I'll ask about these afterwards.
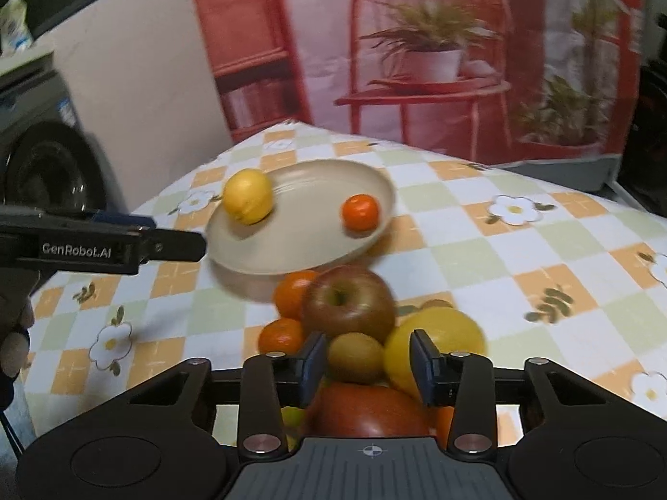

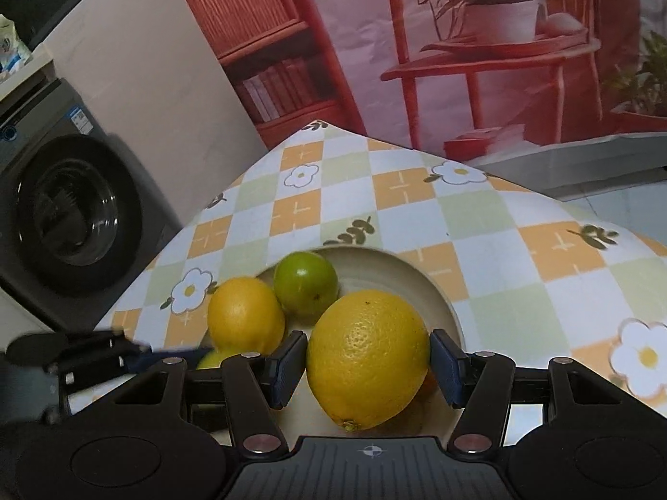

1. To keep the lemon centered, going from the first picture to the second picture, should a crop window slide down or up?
down
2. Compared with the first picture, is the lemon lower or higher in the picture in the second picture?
lower
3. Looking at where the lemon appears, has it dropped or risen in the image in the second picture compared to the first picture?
dropped
